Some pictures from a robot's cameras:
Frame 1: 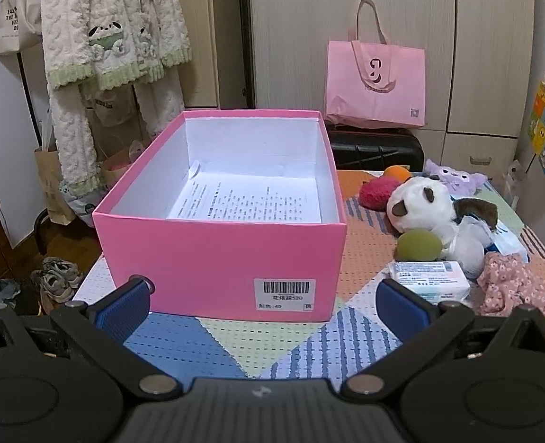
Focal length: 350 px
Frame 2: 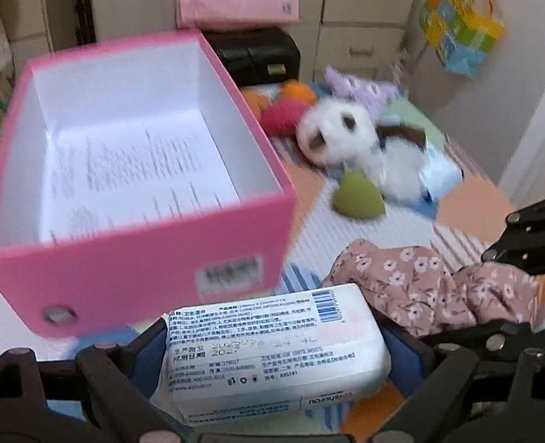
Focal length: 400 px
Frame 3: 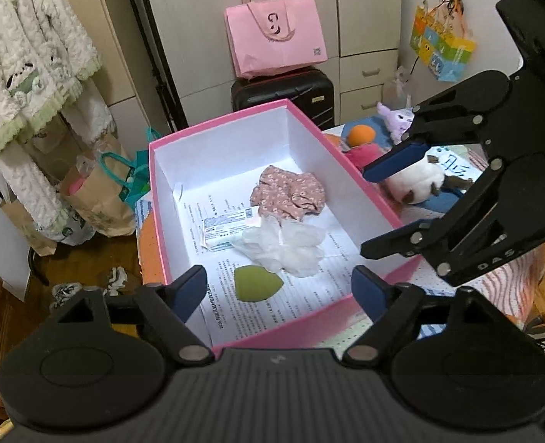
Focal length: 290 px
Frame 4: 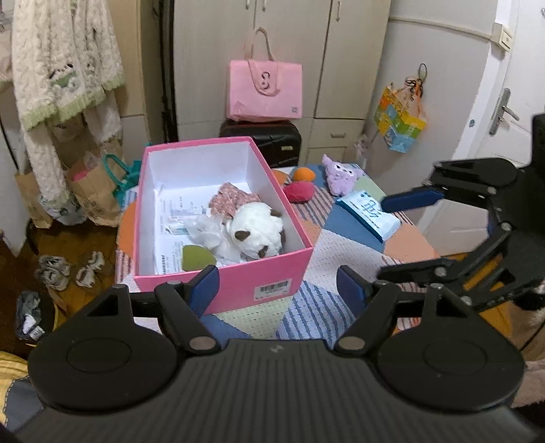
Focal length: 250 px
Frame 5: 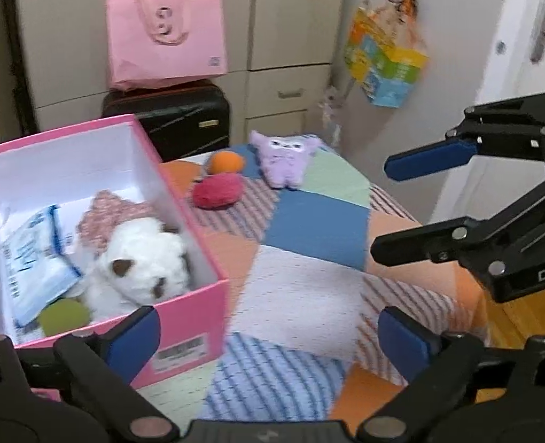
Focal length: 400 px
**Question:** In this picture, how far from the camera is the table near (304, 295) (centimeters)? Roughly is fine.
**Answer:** 41 cm

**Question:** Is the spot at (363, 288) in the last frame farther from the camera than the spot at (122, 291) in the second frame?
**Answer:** yes

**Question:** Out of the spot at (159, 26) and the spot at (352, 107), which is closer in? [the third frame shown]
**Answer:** the spot at (159, 26)

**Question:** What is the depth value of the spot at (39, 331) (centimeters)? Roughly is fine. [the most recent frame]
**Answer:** 32 cm

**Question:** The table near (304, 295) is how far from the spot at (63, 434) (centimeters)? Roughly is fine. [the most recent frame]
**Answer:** 37 cm

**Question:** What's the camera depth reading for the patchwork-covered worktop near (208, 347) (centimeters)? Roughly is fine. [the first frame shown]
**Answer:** 29 cm

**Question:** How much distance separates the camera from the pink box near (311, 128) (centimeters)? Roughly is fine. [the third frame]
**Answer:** 34 cm

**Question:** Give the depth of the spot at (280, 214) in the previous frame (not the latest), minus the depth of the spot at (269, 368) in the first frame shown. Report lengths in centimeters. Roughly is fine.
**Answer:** 9 cm

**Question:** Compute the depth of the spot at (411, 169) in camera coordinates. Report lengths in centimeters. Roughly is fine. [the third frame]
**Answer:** 34 cm

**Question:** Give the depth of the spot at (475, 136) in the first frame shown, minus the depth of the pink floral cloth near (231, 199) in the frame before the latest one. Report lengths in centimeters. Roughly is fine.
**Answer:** 72 cm

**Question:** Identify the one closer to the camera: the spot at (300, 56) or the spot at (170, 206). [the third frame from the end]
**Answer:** the spot at (170, 206)

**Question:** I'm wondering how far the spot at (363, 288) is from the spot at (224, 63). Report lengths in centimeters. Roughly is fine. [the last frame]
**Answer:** 81 cm

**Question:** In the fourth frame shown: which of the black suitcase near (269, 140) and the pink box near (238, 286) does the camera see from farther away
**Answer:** the black suitcase

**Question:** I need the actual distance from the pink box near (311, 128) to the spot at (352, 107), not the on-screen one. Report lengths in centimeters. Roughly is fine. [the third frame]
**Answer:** 111 cm

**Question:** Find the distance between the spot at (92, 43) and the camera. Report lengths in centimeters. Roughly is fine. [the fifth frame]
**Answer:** 95 cm

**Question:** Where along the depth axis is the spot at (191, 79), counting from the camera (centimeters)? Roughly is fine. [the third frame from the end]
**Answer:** 94 cm

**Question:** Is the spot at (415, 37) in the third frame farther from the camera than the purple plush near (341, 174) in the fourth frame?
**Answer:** yes

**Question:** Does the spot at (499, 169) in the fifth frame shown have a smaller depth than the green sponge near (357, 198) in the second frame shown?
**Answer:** no

